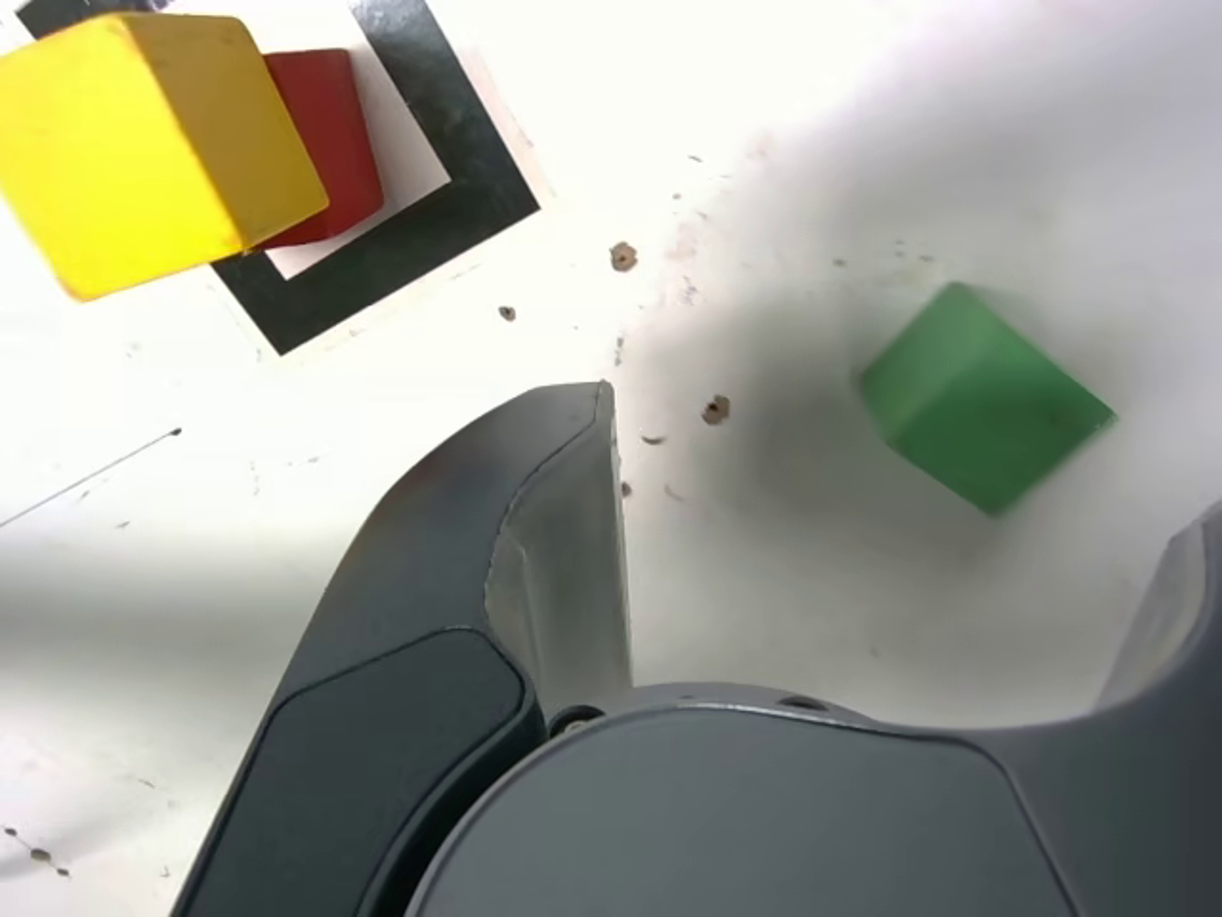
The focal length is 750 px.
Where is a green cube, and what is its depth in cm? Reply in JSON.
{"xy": [984, 394], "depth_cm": 18.4}
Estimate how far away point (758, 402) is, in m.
0.231
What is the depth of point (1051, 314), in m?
0.211
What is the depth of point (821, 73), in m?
0.186
